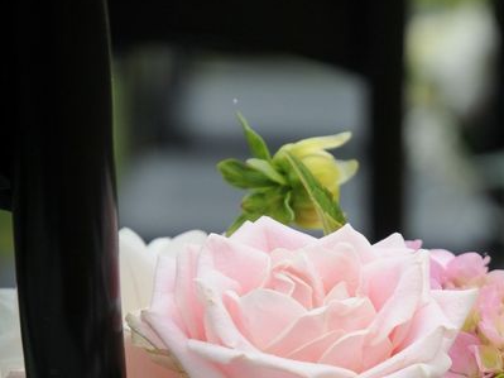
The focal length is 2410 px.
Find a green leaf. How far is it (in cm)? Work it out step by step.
Location: (318, 197)
Opposite edges: (291, 153), (339, 228)
Size in pixels = sqrt((339 - 291)**2 + (228 - 153)**2) = 89 px
Actual size ~ 2.9 cm
Distance from the camera = focal length * actual size / size in pixels = 2410 * 2.9 / 89 = 78.5 cm
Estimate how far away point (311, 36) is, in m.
1.189
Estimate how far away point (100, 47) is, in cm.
76.7
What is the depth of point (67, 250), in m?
0.764
